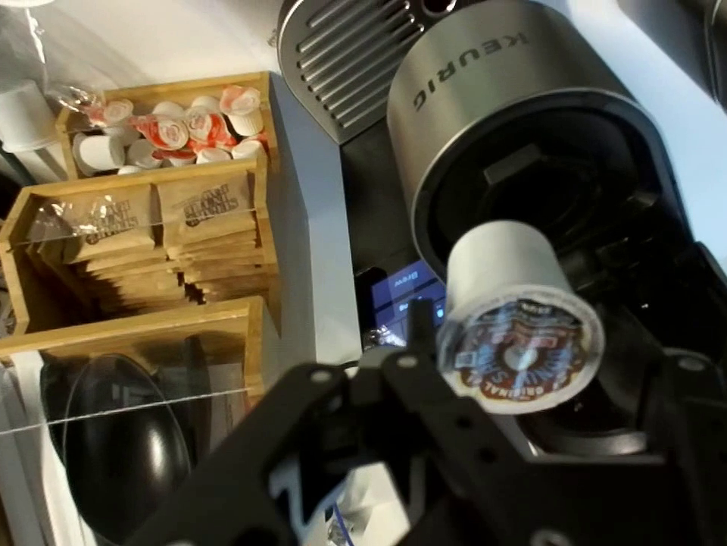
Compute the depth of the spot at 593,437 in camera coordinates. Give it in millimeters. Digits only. 217
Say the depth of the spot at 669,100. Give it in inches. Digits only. 21.9
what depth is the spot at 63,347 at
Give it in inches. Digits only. 12.0
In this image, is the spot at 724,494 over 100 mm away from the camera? no
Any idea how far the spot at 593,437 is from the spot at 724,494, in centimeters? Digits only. 15.3
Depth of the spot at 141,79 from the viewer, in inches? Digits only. 19.5
